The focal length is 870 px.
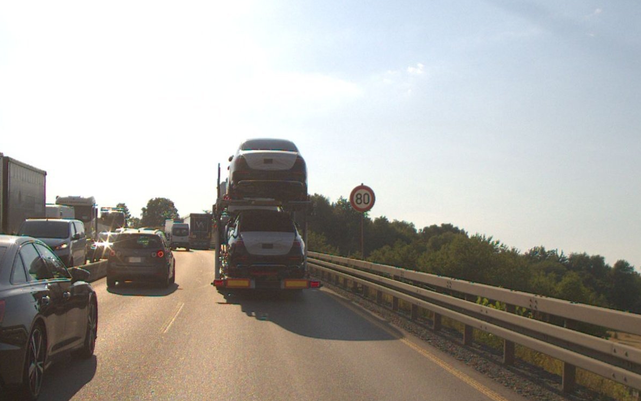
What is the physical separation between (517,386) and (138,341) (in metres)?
5.54

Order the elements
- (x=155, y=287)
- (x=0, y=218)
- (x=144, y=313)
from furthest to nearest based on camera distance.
1. (x=0, y=218)
2. (x=155, y=287)
3. (x=144, y=313)

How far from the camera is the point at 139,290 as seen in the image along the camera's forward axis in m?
22.9

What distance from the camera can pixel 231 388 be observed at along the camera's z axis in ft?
28.6

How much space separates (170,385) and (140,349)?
2.60 metres

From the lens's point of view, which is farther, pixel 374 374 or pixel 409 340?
pixel 409 340

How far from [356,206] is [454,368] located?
49.1 feet

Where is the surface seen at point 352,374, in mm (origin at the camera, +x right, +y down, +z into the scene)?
(357, 1851, 9745)

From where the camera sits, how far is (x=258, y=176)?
65.6 feet

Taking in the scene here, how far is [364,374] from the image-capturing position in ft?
32.4

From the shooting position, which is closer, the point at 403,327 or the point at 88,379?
the point at 88,379

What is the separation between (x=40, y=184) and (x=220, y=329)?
2543 centimetres

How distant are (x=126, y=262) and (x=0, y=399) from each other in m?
17.2

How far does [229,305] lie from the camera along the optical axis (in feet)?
62.5

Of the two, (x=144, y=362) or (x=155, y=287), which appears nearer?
(x=144, y=362)

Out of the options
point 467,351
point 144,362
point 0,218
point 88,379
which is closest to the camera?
point 88,379

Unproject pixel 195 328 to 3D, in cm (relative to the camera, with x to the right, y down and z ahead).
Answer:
(-205, 200, 1417)

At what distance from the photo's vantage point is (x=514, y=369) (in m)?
10.6

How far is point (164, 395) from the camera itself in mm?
8252

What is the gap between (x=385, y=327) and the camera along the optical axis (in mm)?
14900

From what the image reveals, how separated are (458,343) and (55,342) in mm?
6686

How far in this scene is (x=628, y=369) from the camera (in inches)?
282

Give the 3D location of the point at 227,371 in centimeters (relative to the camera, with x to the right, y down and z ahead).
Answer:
(-106, 185, 979)
